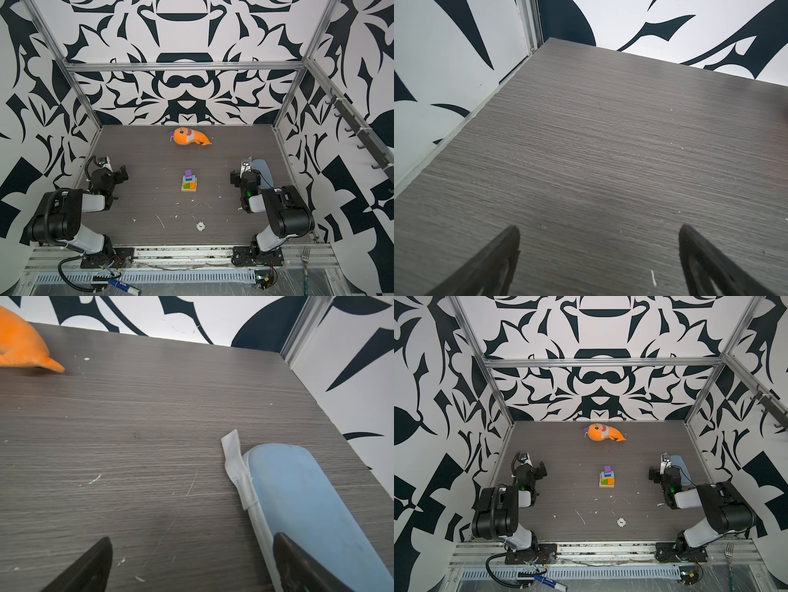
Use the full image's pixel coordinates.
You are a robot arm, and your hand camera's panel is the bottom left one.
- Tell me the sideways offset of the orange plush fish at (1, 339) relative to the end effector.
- 228 millimetres left
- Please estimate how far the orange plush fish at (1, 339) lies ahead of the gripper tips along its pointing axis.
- 171 millimetres
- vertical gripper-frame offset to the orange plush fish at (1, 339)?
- 105 millimetres up
